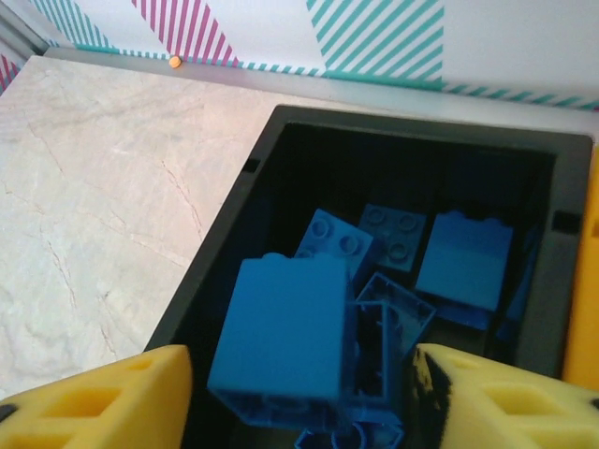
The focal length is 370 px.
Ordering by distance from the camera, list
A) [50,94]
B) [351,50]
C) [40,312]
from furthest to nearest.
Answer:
[50,94], [40,312], [351,50]

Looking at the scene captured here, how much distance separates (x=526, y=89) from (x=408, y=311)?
6.18 inches

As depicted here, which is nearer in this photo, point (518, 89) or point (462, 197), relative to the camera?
point (462, 197)

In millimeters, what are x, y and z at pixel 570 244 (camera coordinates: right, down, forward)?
(80, 5, 105)

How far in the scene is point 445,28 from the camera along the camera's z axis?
20.6cm

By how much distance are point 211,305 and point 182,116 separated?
0.213 metres

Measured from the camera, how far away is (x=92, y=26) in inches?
14.52

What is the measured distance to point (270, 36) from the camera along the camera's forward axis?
27.4 cm

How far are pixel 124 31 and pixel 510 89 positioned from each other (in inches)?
13.30

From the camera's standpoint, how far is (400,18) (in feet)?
0.701

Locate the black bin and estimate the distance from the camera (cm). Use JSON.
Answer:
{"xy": [225, 243], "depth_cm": 14.3}

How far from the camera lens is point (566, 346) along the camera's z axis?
0.317 ft

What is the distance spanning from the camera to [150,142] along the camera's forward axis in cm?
30.6

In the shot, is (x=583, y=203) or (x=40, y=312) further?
(x=40, y=312)

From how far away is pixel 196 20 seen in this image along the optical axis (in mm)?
291

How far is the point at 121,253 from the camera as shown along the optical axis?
0.883 feet

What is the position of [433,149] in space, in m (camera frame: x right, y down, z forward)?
(0.053, -0.029, 0.140)

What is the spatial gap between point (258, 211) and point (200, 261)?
0.033 m
